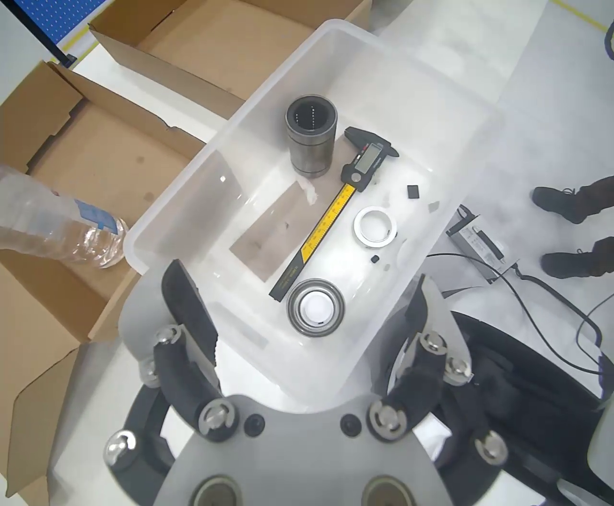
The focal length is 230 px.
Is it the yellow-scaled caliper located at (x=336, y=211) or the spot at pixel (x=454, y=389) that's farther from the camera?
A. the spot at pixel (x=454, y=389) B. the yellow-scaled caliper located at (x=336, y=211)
B. the yellow-scaled caliper located at (x=336, y=211)
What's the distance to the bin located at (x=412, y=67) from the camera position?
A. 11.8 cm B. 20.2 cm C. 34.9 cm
B. 20.2 cm
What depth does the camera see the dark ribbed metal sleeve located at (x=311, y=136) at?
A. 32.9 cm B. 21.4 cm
B. 21.4 cm
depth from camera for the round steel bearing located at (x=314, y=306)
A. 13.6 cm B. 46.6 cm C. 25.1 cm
C. 25.1 cm
